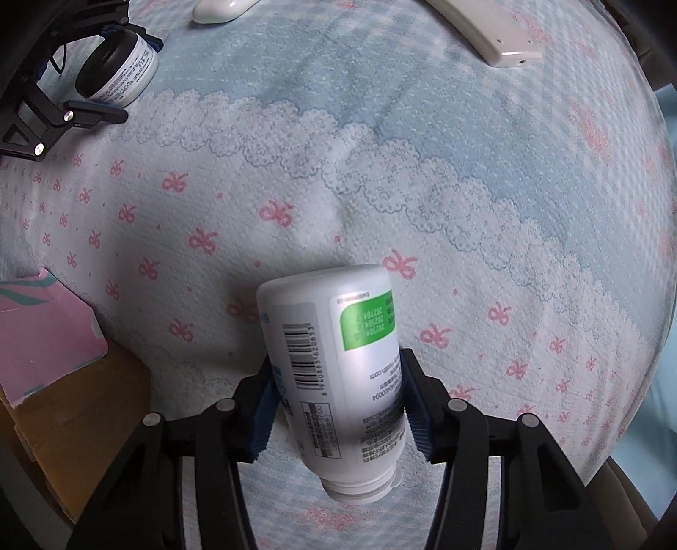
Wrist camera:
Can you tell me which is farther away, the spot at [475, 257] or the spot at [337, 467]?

the spot at [475, 257]

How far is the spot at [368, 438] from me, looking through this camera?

~8.1 cm

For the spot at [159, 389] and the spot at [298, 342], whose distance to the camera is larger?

the spot at [159, 389]

